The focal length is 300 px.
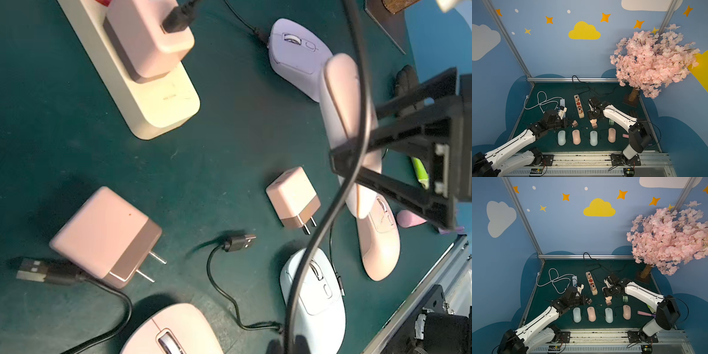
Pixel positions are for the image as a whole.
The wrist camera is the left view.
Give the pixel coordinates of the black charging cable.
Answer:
[178, 18]

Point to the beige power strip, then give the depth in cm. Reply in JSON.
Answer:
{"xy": [160, 104], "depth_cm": 21.1}

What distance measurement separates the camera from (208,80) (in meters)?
0.269

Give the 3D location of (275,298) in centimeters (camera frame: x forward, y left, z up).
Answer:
(27.6, -3.9, -10.5)

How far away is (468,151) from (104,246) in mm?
197

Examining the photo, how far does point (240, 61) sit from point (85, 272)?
0.205 metres

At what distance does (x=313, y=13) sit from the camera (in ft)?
1.225

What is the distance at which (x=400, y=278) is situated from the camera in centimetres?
40.7

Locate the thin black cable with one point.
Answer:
(361, 90)

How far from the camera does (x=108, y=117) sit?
0.221m

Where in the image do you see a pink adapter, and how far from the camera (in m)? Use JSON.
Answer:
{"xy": [147, 26], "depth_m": 0.165}

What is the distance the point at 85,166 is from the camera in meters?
0.209

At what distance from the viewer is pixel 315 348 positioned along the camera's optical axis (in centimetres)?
26.3

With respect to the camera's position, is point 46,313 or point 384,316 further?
point 384,316

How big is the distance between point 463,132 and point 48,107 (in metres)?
0.233

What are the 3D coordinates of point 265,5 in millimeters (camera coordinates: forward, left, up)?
(325, -35, 175)

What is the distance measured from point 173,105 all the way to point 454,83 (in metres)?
0.181

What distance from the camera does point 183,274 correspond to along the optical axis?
234 mm

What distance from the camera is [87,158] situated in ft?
0.688

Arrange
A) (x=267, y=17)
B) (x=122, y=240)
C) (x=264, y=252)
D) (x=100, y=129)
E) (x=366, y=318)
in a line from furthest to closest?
(x=366, y=318) > (x=267, y=17) > (x=264, y=252) > (x=100, y=129) > (x=122, y=240)

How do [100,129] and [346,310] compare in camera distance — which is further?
[346,310]
